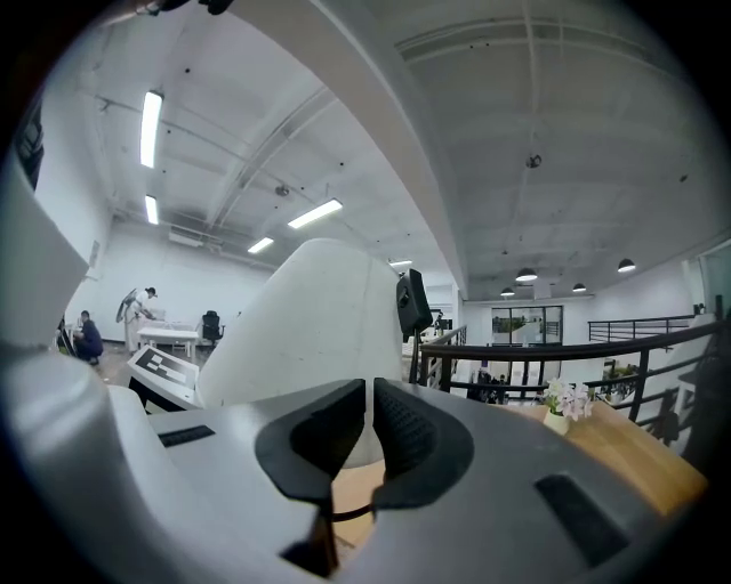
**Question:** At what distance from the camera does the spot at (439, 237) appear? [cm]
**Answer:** 206.6

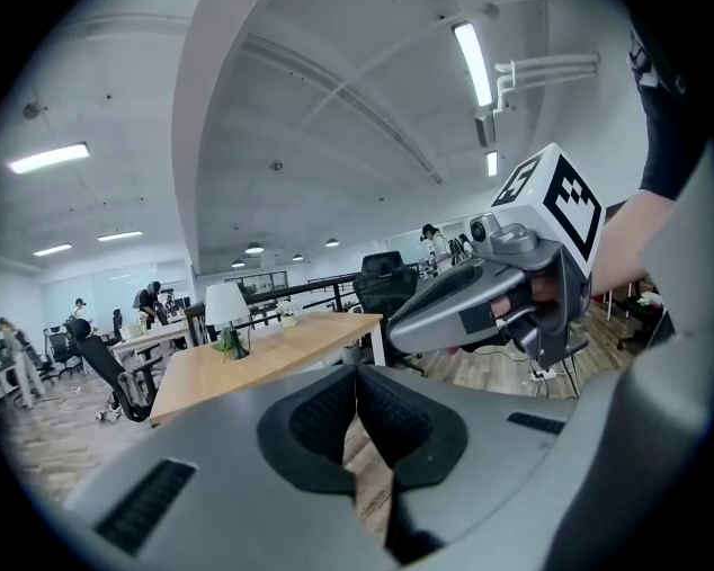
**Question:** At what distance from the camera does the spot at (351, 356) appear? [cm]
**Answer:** 192.1

